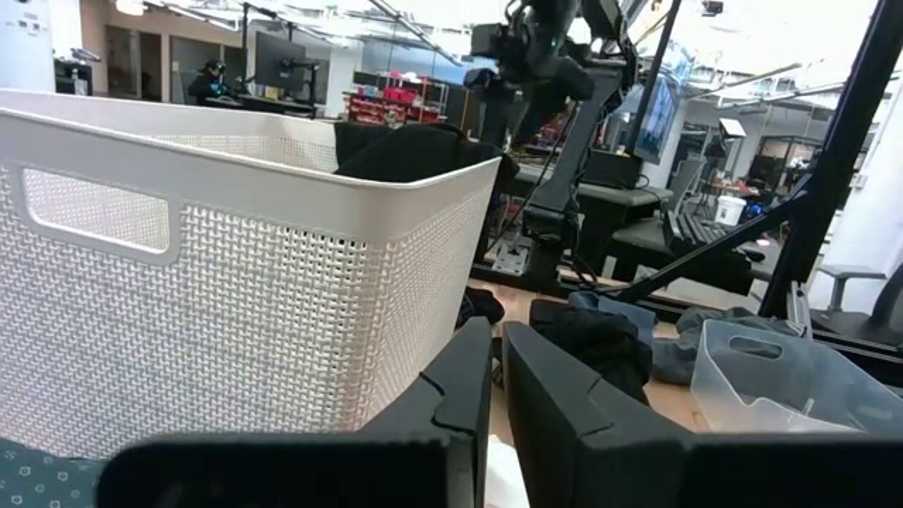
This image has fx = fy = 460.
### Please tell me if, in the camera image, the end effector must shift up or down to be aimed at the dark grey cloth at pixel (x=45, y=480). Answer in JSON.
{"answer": "down"}

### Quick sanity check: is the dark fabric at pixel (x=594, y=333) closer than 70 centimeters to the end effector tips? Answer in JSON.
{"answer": true}

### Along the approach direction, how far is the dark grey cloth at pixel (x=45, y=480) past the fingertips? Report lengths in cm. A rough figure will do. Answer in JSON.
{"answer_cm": 9}

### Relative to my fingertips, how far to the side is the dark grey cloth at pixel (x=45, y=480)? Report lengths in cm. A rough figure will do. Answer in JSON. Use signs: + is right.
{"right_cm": -22}

